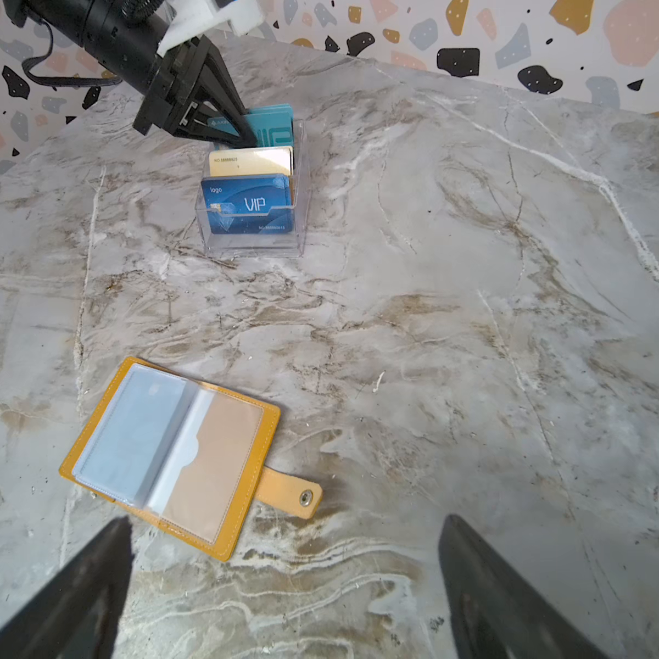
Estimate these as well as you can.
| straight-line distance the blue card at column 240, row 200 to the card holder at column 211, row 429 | 8.1 inches. |
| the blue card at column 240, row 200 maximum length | 3.5 inches. |
